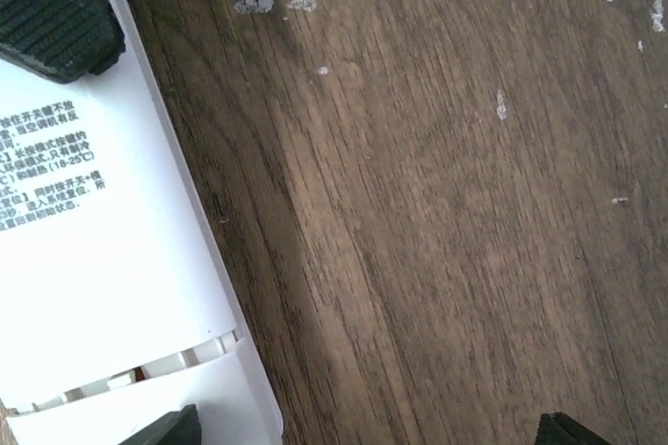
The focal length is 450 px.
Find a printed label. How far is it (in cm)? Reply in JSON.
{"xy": [50, 173], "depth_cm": 9.0}
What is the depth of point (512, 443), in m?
0.134
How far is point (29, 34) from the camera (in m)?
0.083
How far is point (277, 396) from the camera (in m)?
0.129
